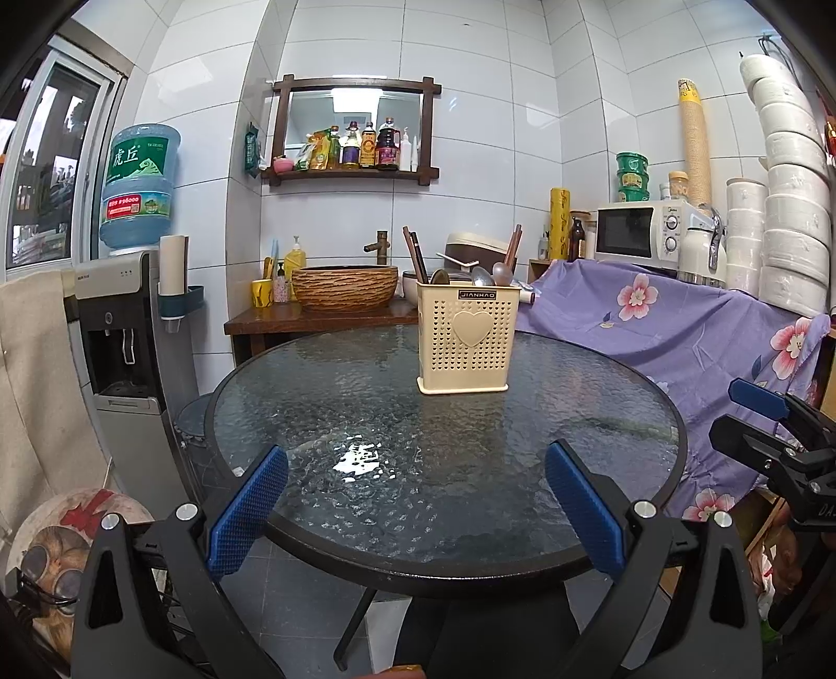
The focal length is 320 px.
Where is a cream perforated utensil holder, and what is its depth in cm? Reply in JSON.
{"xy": [465, 324], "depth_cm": 43.1}
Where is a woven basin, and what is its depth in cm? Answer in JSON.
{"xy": [329, 288], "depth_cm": 96.9}
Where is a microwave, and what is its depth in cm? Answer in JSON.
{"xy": [646, 232], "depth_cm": 86.6}
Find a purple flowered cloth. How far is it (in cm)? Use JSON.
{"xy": [657, 338], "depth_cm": 70.1}
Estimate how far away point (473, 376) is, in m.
0.46
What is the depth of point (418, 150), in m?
1.25
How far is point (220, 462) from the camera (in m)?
0.27
